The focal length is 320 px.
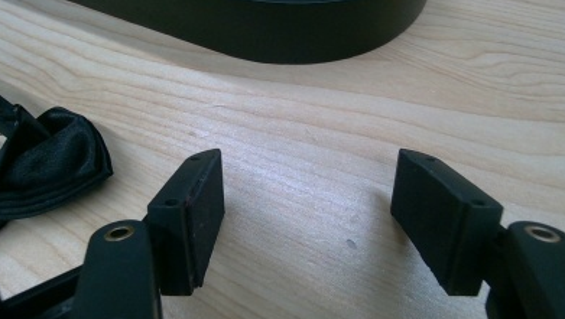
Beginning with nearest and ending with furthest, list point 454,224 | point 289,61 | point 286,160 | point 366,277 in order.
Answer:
1. point 454,224
2. point 366,277
3. point 286,160
4. point 289,61

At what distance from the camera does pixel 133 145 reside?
12.1 centimetres

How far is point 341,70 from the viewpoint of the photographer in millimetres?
141

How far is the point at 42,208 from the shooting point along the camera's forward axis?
0.098 metres

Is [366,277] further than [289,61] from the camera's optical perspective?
No

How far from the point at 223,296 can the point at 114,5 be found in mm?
143

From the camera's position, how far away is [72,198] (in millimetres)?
101

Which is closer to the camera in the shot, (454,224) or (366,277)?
(454,224)

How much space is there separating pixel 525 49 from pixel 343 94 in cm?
9.3

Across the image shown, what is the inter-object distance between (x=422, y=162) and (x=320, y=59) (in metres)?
0.075

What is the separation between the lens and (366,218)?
0.351 feet

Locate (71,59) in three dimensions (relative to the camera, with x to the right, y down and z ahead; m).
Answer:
(-0.097, -0.046, 0.144)

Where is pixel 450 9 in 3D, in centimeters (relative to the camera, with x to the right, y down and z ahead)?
(8.7, -7.8, 16.2)

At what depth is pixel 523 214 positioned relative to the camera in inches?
4.25

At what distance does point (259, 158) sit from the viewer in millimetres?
119

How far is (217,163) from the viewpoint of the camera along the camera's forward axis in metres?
0.089

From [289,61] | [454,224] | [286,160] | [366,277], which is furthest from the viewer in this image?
[289,61]

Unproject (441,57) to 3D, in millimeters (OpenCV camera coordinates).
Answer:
(73, -47, 145)

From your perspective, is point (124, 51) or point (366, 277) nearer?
point (366, 277)

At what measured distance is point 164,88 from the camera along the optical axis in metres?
0.135

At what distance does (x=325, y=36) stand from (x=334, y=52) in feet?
0.035

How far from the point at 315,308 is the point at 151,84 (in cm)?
11.1

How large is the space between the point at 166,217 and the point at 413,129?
0.330 feet
